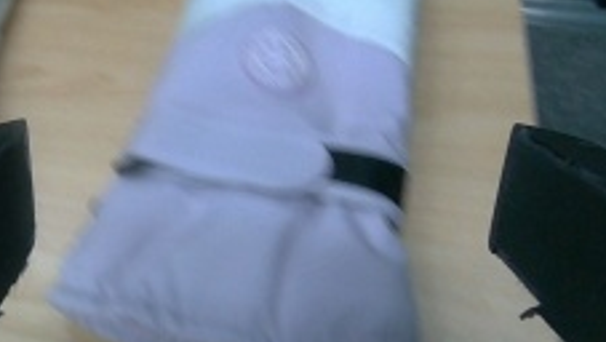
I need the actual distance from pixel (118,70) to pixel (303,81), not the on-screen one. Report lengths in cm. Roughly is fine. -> 10 centimeters
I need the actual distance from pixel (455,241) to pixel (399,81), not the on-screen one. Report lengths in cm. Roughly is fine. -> 6 centimeters
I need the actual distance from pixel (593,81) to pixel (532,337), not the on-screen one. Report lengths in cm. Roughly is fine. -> 102 centimeters
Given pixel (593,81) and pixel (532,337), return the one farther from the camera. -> pixel (593,81)
